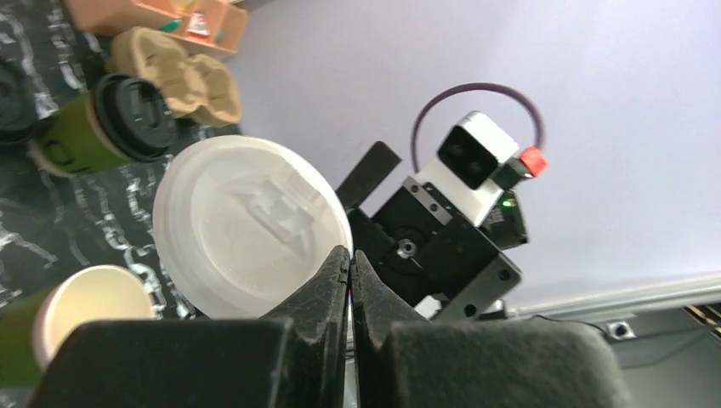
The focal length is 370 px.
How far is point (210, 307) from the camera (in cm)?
16.4
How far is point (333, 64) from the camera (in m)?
0.739
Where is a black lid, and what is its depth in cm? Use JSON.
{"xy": [133, 114], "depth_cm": 33.8}
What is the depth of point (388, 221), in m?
0.281
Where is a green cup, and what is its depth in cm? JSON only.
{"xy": [113, 129], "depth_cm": 32.6}
